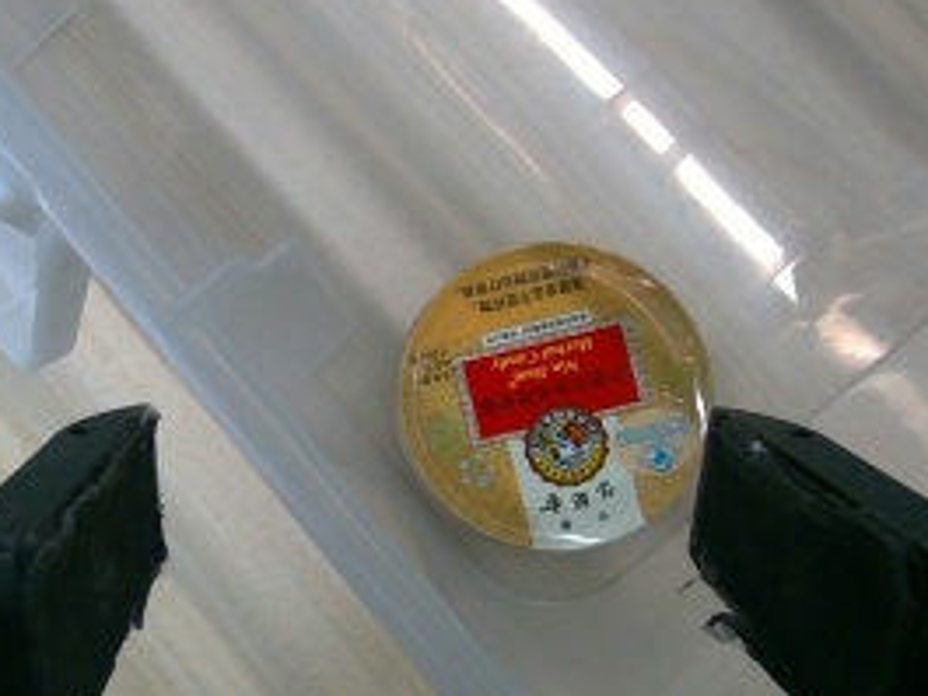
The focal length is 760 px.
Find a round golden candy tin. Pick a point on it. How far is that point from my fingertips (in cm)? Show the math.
Where the fingertips would meet: at (419, 449), depth: about 11.2 cm
Round golden candy tin: at (555, 396), depth: about 16.8 cm
Forward = object depth - fingertip depth = 16.8 - 11.2 = 5.6 cm
Right of the fingertips: about 3.4 cm
Down from the fingertips: about -0.8 cm
Total distance = sqrt(forward^2 + right^2 + down^2) = sqrt(5.6^2 + 3.4^2 + (-0.8)^2) = 6.6 cm
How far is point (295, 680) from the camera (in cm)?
19.7
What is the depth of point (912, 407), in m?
0.187
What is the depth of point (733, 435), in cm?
8.8
